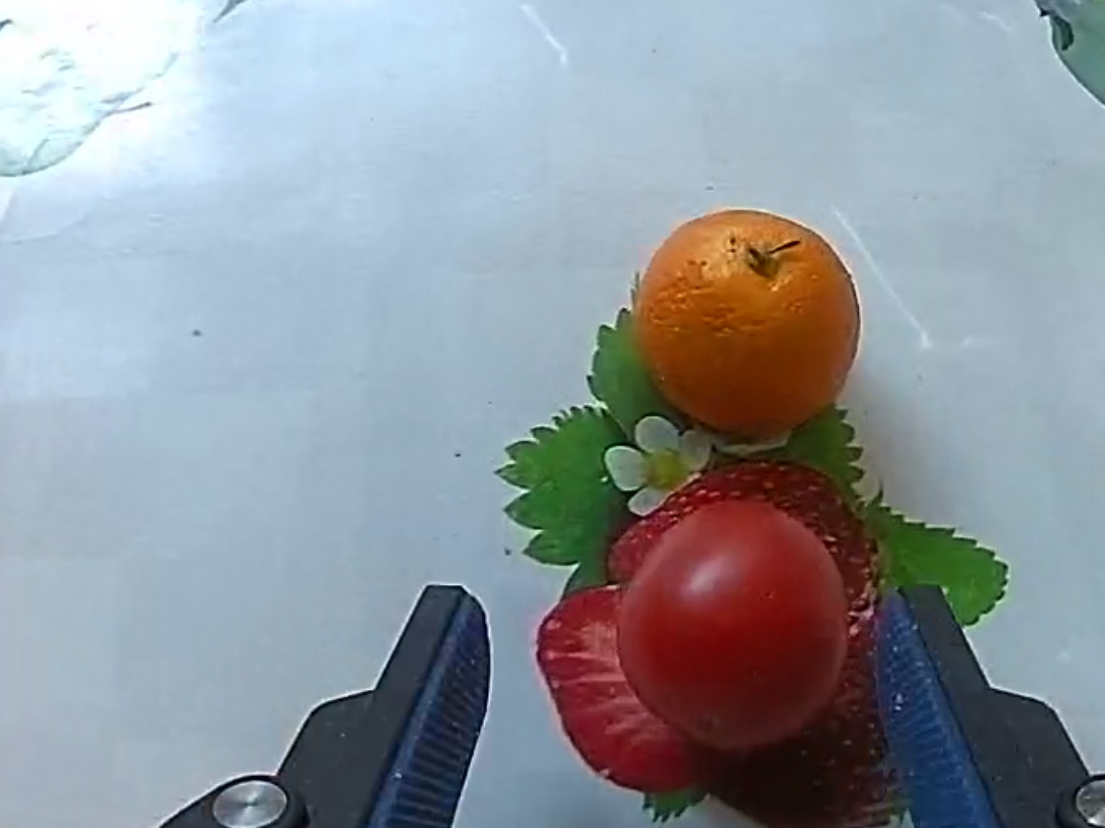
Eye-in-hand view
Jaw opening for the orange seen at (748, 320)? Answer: I'd estimate 3.5 cm.
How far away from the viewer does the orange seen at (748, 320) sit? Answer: It's roughly 14.6 cm from the lens.
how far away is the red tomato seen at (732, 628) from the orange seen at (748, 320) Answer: About 4.7 cm, straight-line.
